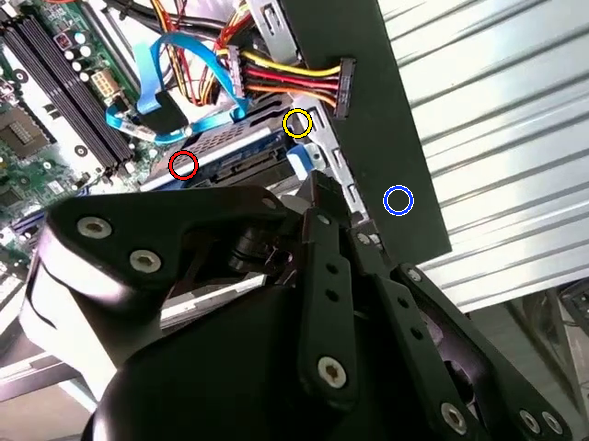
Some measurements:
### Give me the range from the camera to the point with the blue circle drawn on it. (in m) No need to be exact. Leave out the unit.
0.19

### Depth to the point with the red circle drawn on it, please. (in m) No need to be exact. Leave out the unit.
0.21

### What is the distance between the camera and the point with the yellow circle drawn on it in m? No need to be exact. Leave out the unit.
0.20

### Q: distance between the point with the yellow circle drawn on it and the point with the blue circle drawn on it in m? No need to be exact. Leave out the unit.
0.07

